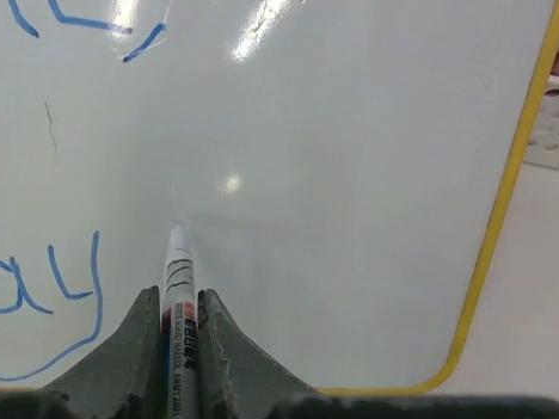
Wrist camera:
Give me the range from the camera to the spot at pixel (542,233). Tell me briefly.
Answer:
About 38.0 centimetres from the camera.
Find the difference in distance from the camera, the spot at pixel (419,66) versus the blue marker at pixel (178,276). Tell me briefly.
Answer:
Just about 6.7 centimetres.
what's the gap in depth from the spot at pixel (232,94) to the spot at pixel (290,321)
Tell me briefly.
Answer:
The gap is 5.0 centimetres.
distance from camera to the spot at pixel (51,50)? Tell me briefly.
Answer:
About 18.3 centimetres.
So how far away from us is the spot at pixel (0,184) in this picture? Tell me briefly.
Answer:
19.9 centimetres.
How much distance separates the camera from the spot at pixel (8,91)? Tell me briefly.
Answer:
Somewhere near 18.6 centimetres.
